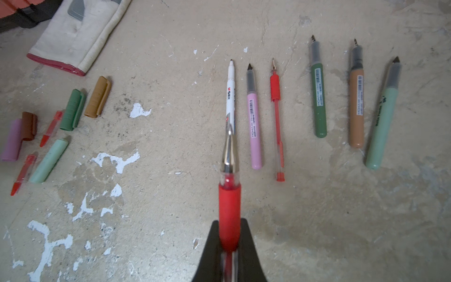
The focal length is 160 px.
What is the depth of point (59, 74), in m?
0.26
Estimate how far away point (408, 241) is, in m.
0.14
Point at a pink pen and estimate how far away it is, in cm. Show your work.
Pixel: (252, 103)
Edge pixels: (249, 63), (257, 169)
Apparent span = √((257 − 249)² + (169 − 63)²) = 106 px
Actual span ≈ 12.2 cm
Depth = focal length × actual span / apparent span = 160 × 12.2 / 106 = 18.4 cm
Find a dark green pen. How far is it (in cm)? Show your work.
Pixel: (317, 66)
Edge pixels: (314, 36), (321, 137)
Apparent span = √((321 − 314)² + (137 − 36)²) = 101 px
Actual span ≈ 12.0 cm
Depth = focal length × actual span / apparent span = 160 × 12.0 / 101 = 19.0 cm
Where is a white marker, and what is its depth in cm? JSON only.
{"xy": [231, 77], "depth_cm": 19.4}
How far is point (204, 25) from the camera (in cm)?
23.5
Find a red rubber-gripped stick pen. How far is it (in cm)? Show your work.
Pixel: (229, 182)
Edge pixels: (218, 187), (241, 187)
Apparent span = 241 − 218 = 23 px
Actual span ≈ 1.0 cm
Depth = focal length × actual span / apparent span = 160 × 1.0 / 23 = 7.0 cm
